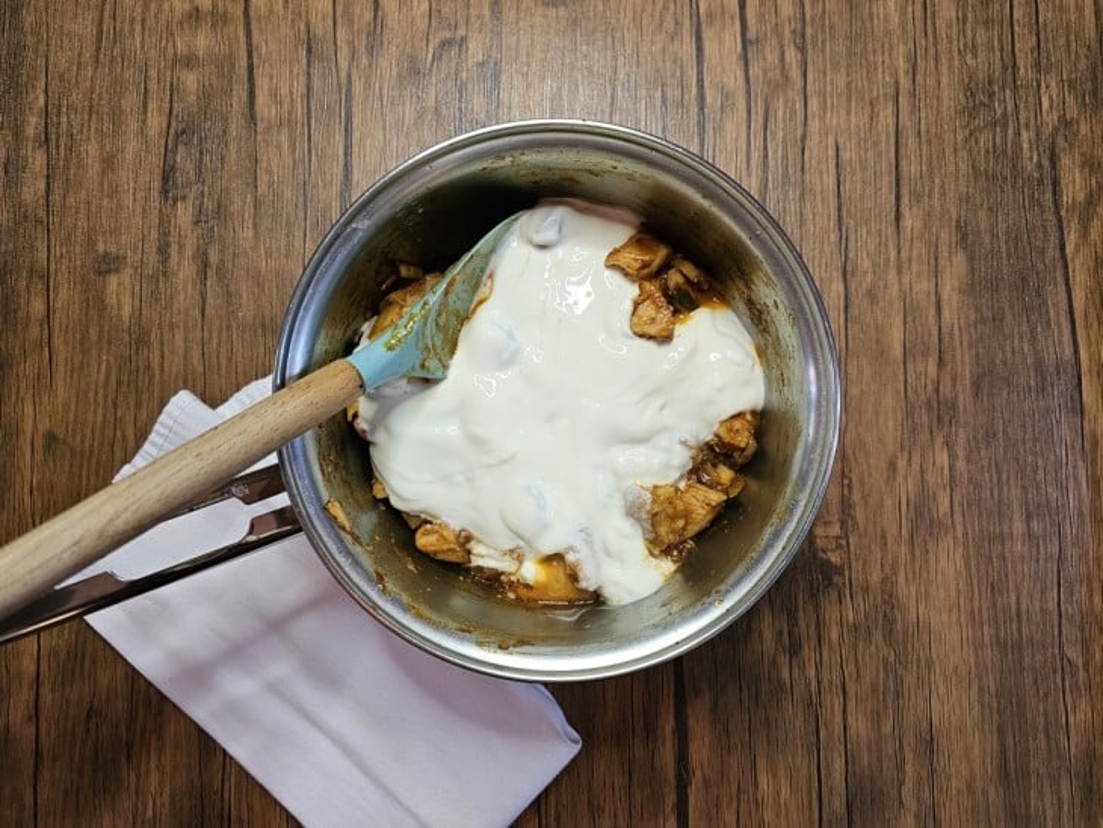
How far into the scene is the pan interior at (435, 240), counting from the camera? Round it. It's roughly 0.58m from the lens.
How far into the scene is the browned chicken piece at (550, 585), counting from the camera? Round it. It's roughly 0.57m from the lens.
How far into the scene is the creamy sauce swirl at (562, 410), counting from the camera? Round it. It's roughly 0.56m from the lens.
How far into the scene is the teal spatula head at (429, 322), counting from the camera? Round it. It's roughly 0.54m from the lens.
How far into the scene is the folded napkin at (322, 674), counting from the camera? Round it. It's roughly 0.61m from the lens.
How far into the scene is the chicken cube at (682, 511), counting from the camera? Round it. It's roughly 0.57m from the lens.
